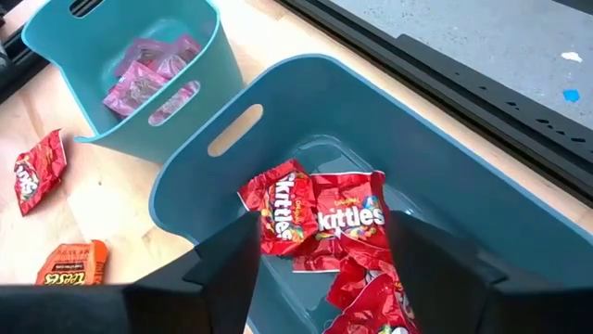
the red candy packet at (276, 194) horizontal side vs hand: left
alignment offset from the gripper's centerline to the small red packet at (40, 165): left 276 millimeters; down 48 millimeters
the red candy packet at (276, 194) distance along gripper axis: 99 millimeters
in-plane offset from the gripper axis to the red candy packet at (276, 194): left 26 millimeters; down 37 millimeters
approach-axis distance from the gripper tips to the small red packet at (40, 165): 190 millimeters
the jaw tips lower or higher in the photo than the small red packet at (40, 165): lower
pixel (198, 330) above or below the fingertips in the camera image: below
